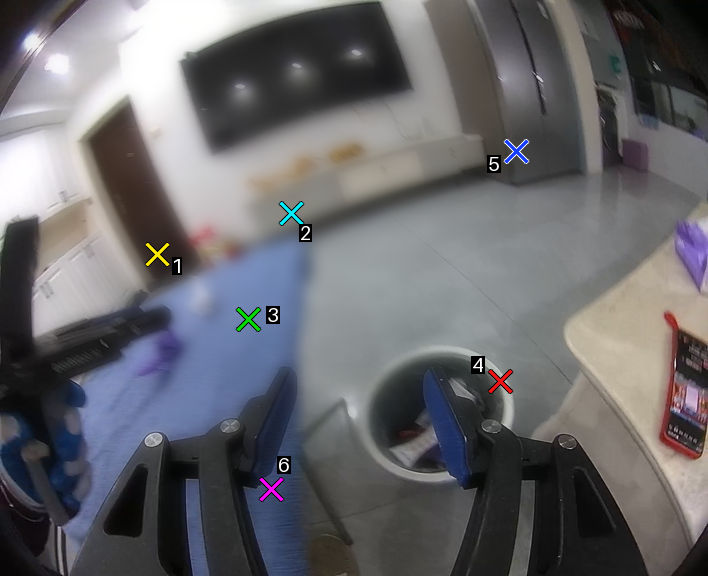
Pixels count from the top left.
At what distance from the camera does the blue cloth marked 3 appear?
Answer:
349 mm
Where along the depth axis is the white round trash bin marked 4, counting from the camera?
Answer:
386 mm
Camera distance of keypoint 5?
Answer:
1498 mm
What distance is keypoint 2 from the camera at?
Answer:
1715 mm
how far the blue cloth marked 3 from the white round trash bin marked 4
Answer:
394 mm
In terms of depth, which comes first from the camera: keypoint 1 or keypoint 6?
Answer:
Keypoint 6
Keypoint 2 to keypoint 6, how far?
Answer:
1761 mm
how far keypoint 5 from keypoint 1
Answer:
3502 mm
